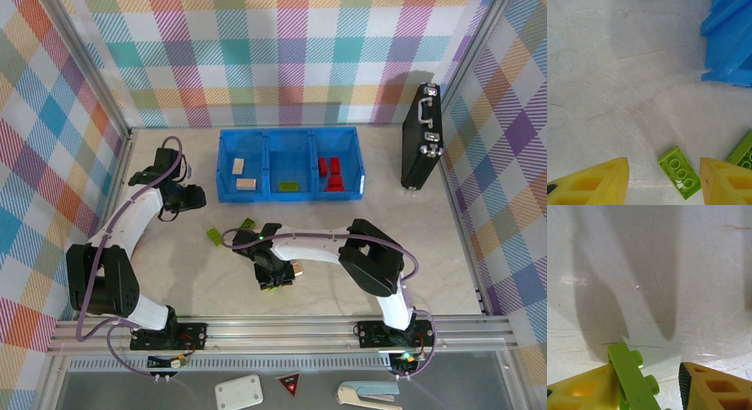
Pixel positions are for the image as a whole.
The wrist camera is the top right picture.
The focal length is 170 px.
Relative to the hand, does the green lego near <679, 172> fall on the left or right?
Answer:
right
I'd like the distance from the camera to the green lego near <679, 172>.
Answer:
8.2 inches
